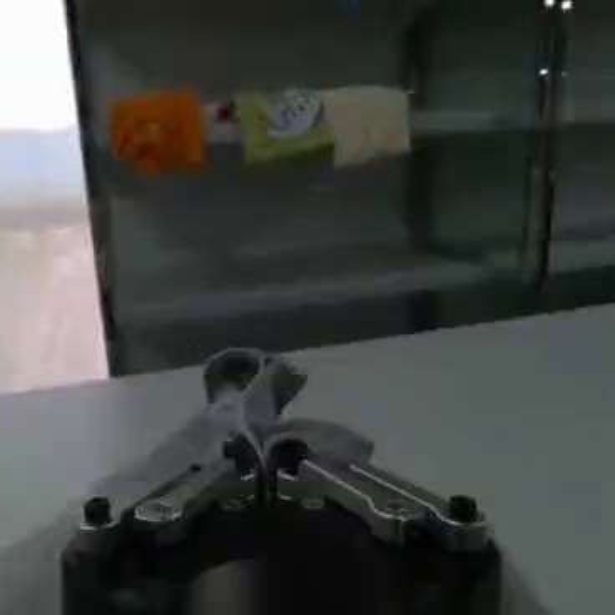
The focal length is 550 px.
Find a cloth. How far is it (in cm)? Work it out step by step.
Location: (366, 109)
Opposite edges: (362, 86), (377, 158)
Size in pixels = √((377 − 362)² + (158 − 86)²) = 74 px
Real size ≈ 15.7 cm
Depth = focal length × real size / size in pixels = 550 × 15.7 / 74 = 116.7 cm
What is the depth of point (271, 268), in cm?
145.8
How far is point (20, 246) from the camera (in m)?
1.649
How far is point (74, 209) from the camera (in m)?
1.649
